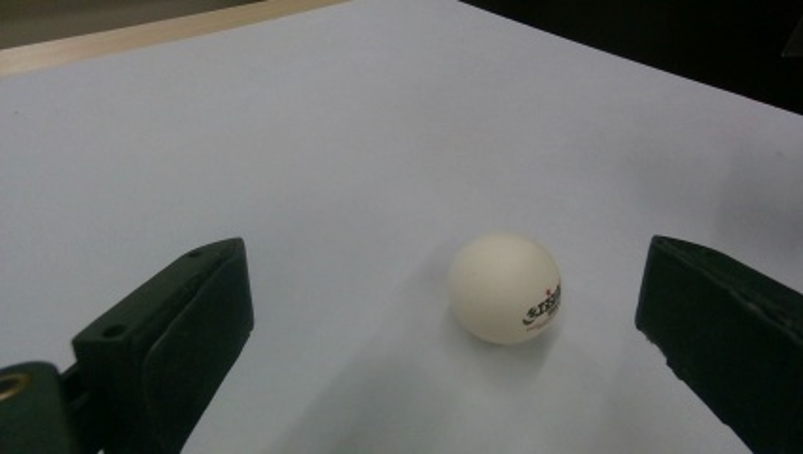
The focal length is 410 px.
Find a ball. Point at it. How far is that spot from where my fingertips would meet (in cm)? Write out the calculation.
Where the fingertips would meet: at (436, 254), depth ≈ 11.4 cm
Ball: at (506, 288), depth ≈ 13.2 cm
Forward = object depth - fingertip depth = 13.2 - 11.4 = 1.8 cm
Right of the fingertips ≈ 2.4 cm
Down from the fingertips ≈ 1.2 cm
Straight-line distance = sqrt(forward^2 + right^2 + down^2) = sqrt(1.8^2 + 2.4^2 + 1.2^2) = 3.2 cm
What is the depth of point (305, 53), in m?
0.32
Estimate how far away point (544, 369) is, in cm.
15.1
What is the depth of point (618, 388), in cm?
14.8
